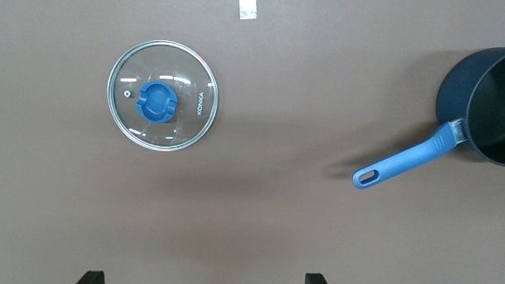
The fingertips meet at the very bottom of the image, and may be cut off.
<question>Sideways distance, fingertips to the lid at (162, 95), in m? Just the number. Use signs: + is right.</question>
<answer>-0.084</answer>
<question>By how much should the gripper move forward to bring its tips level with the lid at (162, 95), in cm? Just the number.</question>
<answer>32.8</answer>
